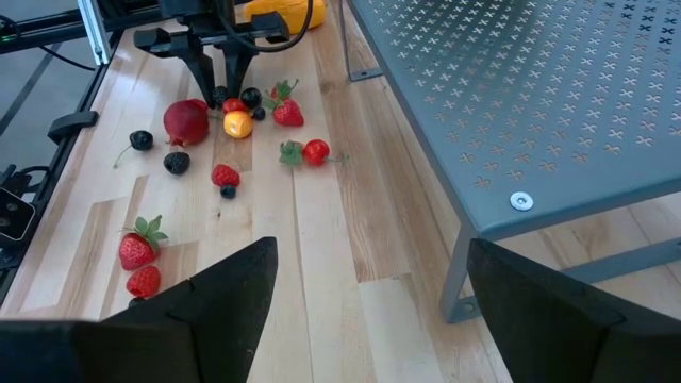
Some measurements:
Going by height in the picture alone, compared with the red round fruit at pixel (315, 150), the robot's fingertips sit lower.
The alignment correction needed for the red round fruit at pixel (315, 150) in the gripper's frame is 1 inch left and 1 inch down.
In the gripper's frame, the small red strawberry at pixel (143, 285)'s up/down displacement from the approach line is 5 inches down.
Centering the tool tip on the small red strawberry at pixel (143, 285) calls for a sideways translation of 7 inches left.
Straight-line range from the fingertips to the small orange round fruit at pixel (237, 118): 12 inches.
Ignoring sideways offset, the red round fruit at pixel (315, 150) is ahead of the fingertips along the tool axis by 10 inches.
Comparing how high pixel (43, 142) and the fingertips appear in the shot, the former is higher.
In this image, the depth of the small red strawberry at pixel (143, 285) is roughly 11 inches.
